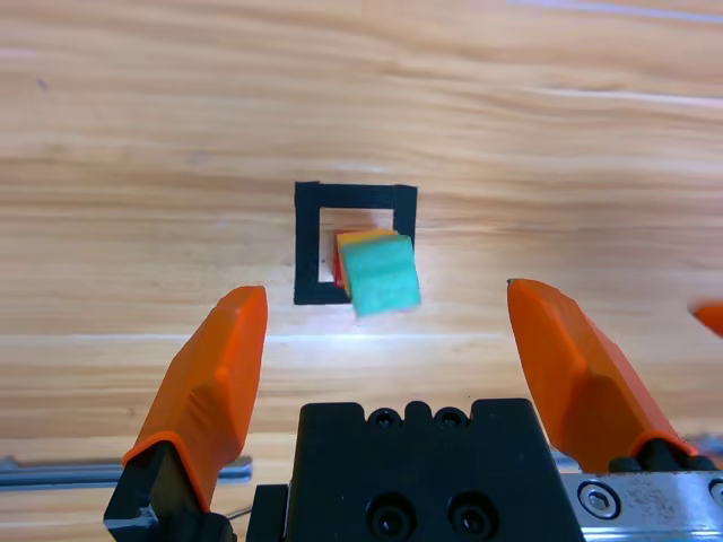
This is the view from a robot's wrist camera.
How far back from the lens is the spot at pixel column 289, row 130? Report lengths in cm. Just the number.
35.7
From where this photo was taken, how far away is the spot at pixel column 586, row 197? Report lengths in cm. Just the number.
39.7
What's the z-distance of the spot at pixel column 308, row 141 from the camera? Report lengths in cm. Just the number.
36.0
